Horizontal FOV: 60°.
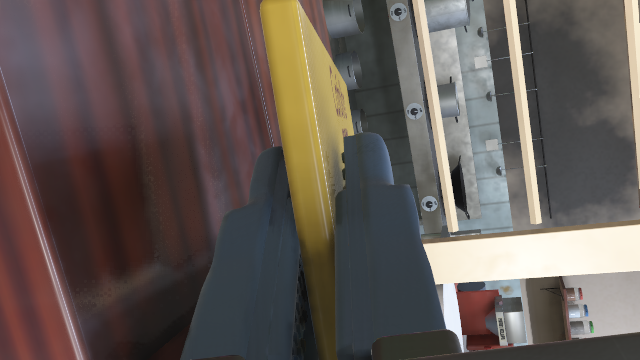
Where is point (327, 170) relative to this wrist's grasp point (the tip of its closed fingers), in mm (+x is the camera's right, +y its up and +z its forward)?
(-1, 3, -39)

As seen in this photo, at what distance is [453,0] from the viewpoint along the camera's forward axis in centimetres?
343.5

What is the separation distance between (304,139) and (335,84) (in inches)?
3.74

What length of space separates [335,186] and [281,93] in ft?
0.096

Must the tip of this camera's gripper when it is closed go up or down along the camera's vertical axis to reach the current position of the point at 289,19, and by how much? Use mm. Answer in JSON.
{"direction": "up", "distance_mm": 32}

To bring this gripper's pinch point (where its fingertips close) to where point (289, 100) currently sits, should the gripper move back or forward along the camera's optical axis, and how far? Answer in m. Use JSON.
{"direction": "back", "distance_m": 0.045}

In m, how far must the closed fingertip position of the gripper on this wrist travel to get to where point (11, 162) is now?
0.115

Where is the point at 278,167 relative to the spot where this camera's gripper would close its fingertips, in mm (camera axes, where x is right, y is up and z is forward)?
(-12, 4, -17)

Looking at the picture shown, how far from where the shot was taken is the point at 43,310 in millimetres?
204

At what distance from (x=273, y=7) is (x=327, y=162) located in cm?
3.3

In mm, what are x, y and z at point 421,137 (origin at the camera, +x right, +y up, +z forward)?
(653, 273, 3561)

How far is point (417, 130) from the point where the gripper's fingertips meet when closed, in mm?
3474

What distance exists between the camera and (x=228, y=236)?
0.371ft

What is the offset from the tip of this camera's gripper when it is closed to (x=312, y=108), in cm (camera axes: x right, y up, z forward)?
(-0.4, 1.5, -4.4)

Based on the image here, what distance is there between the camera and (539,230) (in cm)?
47.0

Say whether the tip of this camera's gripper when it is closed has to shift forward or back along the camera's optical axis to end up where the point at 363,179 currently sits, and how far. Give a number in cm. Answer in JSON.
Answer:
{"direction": "back", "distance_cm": 3.0}

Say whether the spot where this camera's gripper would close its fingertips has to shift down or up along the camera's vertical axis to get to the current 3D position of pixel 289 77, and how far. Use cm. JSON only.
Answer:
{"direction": "up", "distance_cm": 2.1}

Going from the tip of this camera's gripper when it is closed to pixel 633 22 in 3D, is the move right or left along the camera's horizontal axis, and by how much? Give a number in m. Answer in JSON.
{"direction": "right", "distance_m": 0.229}

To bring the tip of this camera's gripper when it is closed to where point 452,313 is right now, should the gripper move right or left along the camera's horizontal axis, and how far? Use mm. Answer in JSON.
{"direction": "right", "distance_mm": 132}

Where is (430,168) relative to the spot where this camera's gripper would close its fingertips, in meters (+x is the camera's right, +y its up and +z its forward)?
(0.716, 0.076, 3.442)
